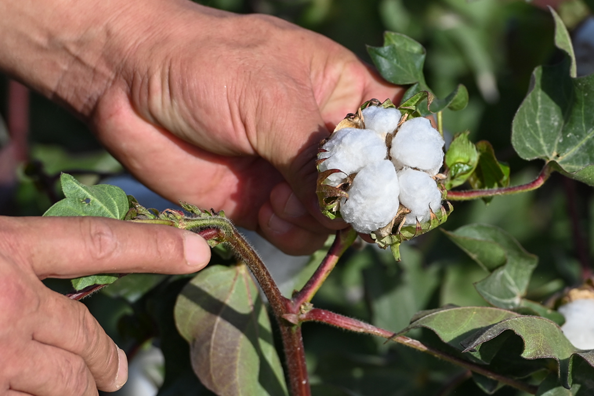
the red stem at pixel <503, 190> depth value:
16.2 inches
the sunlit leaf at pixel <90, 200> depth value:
14.2 inches
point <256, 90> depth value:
16.6 inches
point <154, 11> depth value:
18.4 inches
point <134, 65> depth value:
18.2 inches
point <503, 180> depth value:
16.9 inches
